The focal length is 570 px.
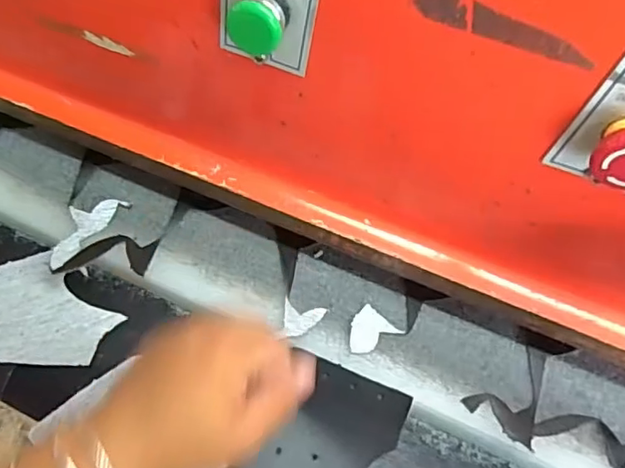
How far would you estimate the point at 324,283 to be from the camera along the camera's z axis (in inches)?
19.51

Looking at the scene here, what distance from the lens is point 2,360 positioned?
437mm

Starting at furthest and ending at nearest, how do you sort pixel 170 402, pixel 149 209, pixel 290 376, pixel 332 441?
pixel 149 209 > pixel 332 441 > pixel 290 376 > pixel 170 402

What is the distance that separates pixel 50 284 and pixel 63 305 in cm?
2.4

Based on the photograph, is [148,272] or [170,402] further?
[148,272]

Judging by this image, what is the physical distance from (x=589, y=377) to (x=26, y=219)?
0.503 metres

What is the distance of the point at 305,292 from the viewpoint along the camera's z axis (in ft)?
1.597

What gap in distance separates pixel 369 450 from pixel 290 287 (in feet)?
0.470

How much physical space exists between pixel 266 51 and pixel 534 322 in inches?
11.55

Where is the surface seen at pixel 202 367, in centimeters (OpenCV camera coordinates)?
(-5.7, 6.9, 28.8)

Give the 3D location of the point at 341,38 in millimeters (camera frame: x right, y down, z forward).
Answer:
(17, -117, 341)

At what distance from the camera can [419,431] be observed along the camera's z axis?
1.583ft

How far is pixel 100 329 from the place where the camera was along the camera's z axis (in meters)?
0.475

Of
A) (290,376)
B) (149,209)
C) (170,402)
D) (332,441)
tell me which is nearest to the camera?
(170,402)

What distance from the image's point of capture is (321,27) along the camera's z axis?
0.334 m

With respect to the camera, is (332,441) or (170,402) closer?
(170,402)

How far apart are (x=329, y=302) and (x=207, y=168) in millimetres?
154

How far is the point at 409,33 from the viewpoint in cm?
31.9

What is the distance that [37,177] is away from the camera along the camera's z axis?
0.497 metres

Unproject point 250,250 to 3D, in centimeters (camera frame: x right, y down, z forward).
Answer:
(-5.6, 1.5, 50.1)

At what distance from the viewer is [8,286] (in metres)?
0.476

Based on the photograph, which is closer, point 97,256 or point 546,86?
point 546,86

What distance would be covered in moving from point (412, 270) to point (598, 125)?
179 mm
